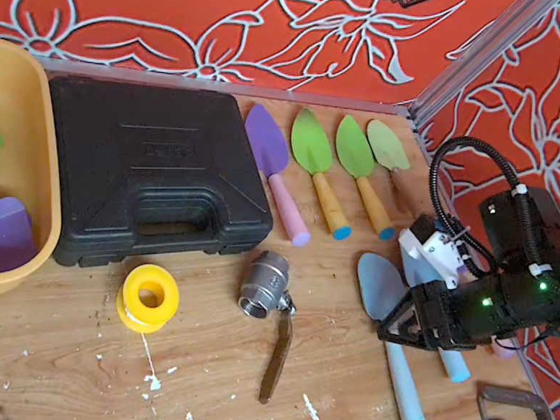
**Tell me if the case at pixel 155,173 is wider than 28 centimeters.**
No

